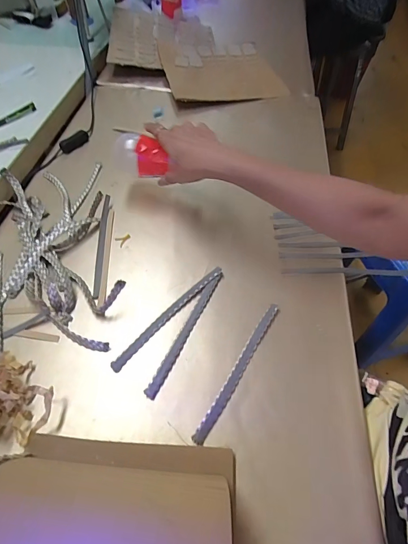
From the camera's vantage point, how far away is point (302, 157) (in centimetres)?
79.4

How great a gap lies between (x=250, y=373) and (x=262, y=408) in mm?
39

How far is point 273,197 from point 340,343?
7.84 inches

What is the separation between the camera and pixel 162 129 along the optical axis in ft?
1.532

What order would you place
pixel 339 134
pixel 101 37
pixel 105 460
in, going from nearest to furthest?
1. pixel 105 460
2. pixel 101 37
3. pixel 339 134

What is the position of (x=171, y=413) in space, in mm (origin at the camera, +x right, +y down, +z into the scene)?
(-35, 153, 355)

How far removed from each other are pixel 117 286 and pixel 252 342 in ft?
0.592

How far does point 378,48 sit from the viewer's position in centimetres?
206.7

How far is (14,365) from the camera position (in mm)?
381

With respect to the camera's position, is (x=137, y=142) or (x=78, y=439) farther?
(x=137, y=142)

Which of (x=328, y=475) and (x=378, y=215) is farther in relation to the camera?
(x=378, y=215)

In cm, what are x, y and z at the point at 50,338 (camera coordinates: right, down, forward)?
(-19.1, 8.2, 40.6)

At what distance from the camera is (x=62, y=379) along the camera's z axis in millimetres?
380

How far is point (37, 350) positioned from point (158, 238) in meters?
0.224

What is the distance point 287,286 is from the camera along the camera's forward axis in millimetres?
459

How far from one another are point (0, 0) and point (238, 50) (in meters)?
0.690

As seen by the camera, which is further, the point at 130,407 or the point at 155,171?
the point at 155,171

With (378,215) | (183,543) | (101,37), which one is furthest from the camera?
(101,37)

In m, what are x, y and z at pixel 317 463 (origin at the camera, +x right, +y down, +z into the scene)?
(0.115, 0.193, 0.332)

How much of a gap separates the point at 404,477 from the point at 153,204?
500 mm

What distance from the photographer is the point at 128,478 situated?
28.8cm

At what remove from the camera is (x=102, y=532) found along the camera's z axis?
234mm

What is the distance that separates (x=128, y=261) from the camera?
0.486m
